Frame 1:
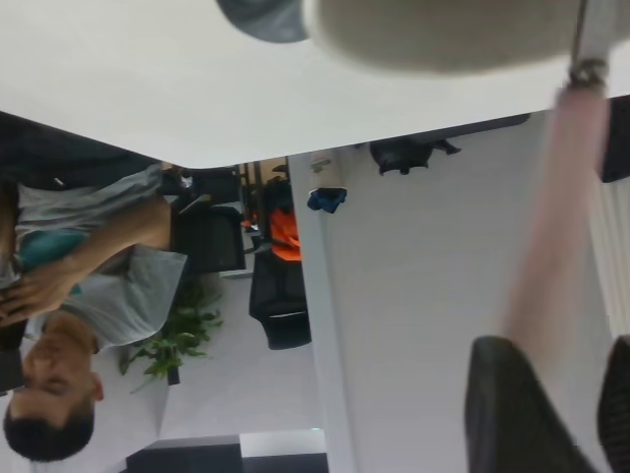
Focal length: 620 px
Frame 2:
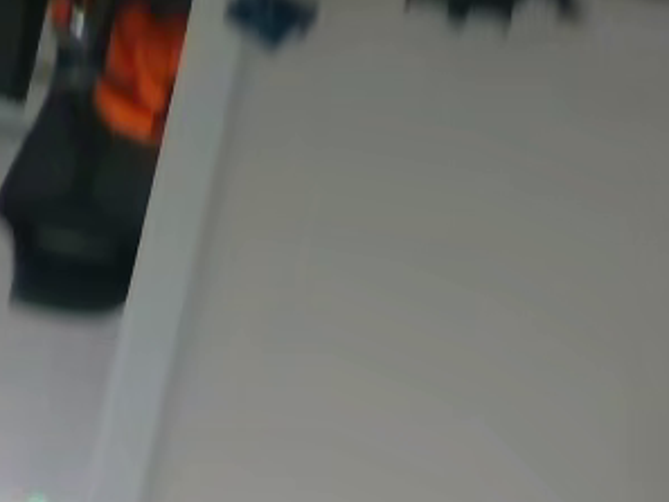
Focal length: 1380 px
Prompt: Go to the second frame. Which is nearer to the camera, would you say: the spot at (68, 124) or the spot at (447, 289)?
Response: The spot at (447, 289) is closest.

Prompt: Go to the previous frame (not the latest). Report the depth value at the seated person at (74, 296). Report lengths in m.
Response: It's roughly 1.50 m from the lens.

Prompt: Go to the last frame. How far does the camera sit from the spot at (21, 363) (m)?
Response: It's roughly 3.97 m from the lens.

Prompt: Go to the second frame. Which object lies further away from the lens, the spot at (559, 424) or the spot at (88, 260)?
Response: My answer is the spot at (88, 260).

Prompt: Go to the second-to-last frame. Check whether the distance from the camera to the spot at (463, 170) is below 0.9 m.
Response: Nope.

